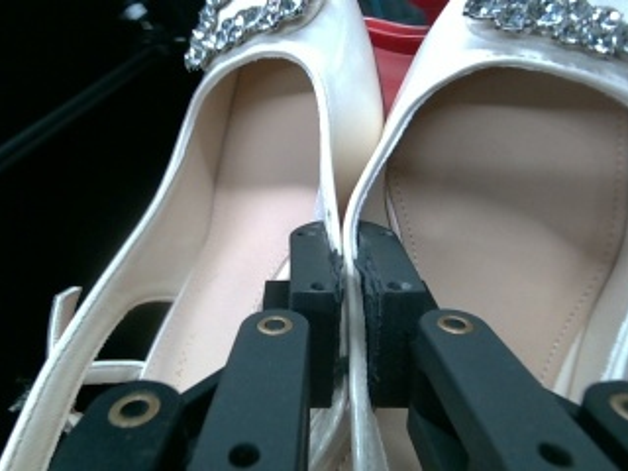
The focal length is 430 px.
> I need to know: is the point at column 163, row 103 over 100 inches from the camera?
no
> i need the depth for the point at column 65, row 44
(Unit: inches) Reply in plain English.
Looks like 39.9 inches.
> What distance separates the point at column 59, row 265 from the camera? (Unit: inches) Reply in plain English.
Maybe 43.3 inches.
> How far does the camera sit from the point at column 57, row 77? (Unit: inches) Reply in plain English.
Around 40.0 inches.
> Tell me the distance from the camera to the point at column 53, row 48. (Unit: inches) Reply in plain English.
It's roughly 39.2 inches from the lens.
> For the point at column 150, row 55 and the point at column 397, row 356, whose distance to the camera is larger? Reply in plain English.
The point at column 150, row 55 is further away.
